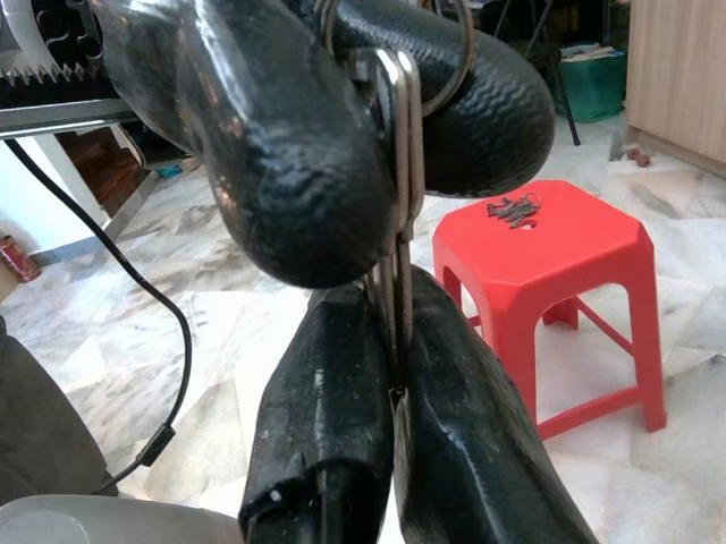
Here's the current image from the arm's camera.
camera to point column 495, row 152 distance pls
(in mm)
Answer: It's roughly 63 mm from the lens.
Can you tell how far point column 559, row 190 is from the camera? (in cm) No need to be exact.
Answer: Roughly 83 cm from the viewpoint.
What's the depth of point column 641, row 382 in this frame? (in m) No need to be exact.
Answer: The camera is 0.78 m from point column 641, row 382.
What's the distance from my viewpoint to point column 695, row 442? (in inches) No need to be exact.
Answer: The depth is 32 in.
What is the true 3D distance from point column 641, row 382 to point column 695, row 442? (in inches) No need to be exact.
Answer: approx 7 in
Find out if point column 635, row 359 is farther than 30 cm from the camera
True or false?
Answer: True
